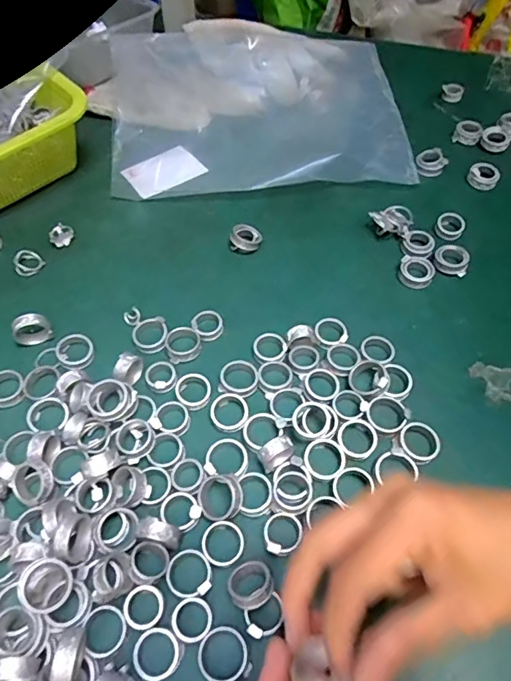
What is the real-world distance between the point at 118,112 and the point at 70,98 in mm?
86

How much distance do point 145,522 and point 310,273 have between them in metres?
0.243

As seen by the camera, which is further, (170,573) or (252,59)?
(252,59)

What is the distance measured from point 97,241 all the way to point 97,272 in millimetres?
39

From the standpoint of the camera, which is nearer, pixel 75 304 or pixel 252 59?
pixel 75 304

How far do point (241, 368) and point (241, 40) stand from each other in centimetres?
40.8

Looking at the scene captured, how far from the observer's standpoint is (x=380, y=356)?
372 mm

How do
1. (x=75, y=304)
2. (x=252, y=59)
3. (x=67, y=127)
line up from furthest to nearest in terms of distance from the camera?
1. (x=252, y=59)
2. (x=67, y=127)
3. (x=75, y=304)

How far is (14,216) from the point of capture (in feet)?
1.536

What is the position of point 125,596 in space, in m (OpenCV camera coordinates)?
(-0.074, 0.145, 0.280)

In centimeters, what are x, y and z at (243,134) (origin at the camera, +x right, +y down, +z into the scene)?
(-1.3, -22.3, 53.3)

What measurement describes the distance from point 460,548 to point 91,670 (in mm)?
205

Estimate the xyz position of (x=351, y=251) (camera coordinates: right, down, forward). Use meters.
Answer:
(0.085, -0.080, 0.440)

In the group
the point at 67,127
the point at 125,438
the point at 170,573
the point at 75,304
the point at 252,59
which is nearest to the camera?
the point at 170,573

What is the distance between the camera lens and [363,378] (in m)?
0.367

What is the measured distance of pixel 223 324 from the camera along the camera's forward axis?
1.286 ft

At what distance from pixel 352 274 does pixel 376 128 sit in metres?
0.184

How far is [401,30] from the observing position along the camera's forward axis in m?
1.271

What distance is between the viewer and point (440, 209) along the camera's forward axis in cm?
45.4

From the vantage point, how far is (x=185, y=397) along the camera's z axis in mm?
356

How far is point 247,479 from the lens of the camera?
0.322 m

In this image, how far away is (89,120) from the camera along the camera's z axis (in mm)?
532

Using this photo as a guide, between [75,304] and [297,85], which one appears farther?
[297,85]
